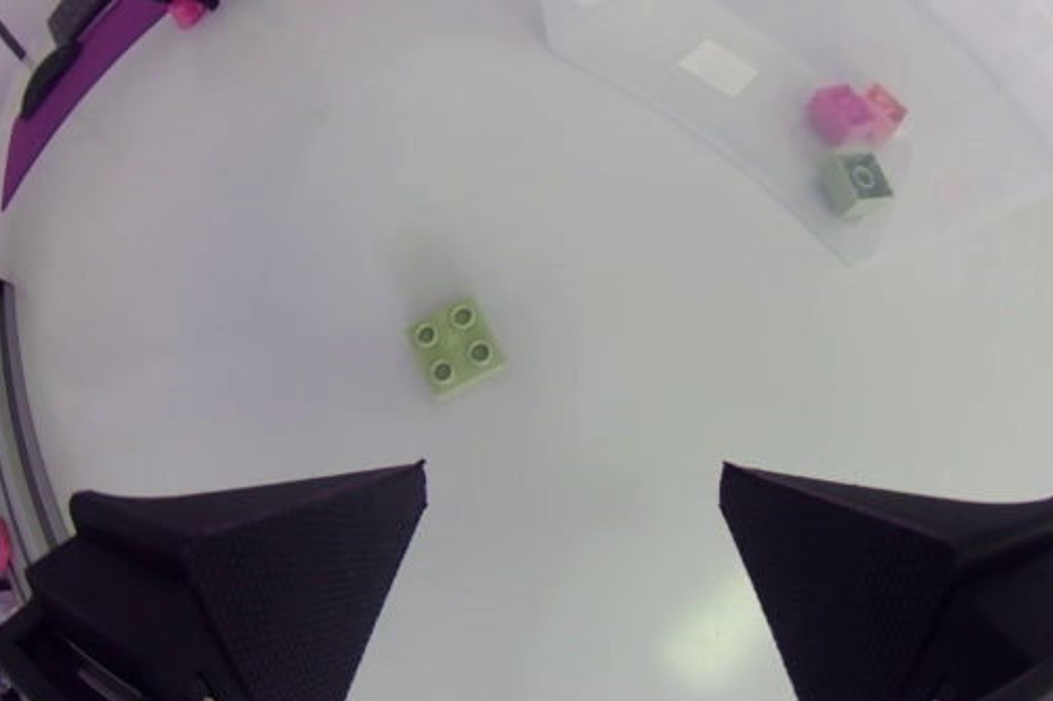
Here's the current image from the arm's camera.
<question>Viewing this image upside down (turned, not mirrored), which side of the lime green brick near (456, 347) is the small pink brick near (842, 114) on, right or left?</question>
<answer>left</answer>
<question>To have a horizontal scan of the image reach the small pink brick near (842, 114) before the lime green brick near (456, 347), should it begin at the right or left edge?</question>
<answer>right</answer>
